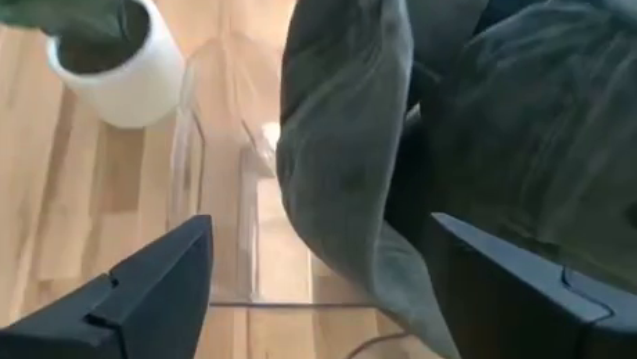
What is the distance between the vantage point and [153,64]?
0.340 meters

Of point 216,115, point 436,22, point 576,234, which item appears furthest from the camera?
point 216,115

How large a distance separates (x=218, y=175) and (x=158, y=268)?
0.988 ft

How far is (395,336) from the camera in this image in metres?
0.314

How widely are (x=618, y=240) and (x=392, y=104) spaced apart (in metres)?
0.093

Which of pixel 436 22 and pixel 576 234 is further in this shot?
pixel 436 22

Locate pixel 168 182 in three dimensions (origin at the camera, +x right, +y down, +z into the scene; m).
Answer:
(-0.126, 0.002, 0.367)

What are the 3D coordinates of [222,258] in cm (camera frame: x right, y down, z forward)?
(-7.4, 6.0, 34.1)

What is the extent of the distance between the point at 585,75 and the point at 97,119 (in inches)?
14.90

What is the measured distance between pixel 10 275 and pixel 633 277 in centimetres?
40.2

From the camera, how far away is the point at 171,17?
43.9 centimetres

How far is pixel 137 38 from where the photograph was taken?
341 mm

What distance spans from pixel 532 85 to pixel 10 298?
38.4 centimetres

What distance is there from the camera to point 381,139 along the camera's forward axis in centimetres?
16.5

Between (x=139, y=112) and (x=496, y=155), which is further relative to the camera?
(x=139, y=112)

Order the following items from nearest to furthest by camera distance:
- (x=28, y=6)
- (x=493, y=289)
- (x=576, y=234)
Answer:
(x=493, y=289) → (x=576, y=234) → (x=28, y=6)

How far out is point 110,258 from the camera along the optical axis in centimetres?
34.4

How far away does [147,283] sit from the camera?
0.068m

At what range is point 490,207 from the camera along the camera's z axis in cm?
20.0

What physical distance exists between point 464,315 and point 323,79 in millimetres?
128

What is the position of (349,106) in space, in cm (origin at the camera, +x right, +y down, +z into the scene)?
(1.2, -2.9, 17.6)

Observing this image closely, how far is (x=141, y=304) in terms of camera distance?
63 millimetres

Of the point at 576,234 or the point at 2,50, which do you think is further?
the point at 2,50
